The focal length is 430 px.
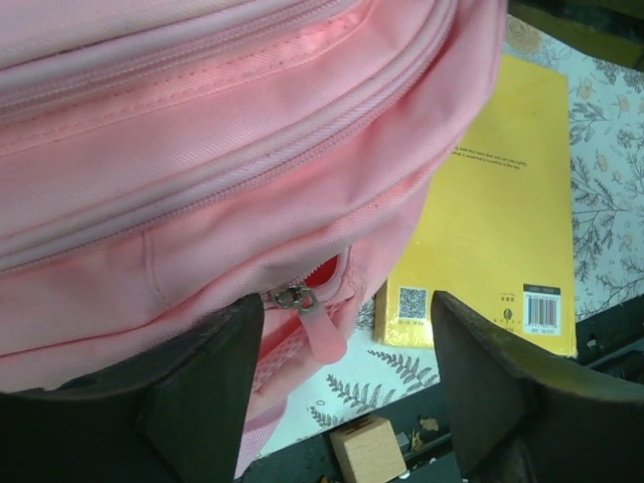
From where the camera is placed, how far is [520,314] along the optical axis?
0.911ft

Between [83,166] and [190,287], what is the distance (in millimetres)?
41

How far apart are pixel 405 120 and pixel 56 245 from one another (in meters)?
0.101

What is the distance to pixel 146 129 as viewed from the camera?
11.4 cm

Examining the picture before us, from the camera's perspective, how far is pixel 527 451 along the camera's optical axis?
0.209 feet

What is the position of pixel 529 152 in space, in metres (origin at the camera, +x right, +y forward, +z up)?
(0.150, 0.303, 0.064)

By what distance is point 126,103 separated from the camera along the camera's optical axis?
0.114 m

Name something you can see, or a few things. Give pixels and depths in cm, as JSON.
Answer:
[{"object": "yellow book", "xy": [498, 201], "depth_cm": 28.8}, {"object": "student bag", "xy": [171, 151], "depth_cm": 11.4}]

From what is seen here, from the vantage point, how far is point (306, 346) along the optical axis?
6.22 inches

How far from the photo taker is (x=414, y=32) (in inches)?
4.88

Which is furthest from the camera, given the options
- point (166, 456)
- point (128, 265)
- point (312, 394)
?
point (312, 394)

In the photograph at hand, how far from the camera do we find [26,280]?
4.69 inches

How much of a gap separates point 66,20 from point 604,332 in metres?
0.388

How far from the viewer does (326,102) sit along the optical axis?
120 millimetres

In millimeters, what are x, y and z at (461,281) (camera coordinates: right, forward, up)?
(89, 269, -25)

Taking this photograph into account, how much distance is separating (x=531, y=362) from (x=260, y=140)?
3.33 inches

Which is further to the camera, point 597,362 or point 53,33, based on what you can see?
point 597,362

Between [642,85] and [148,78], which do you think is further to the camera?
[642,85]
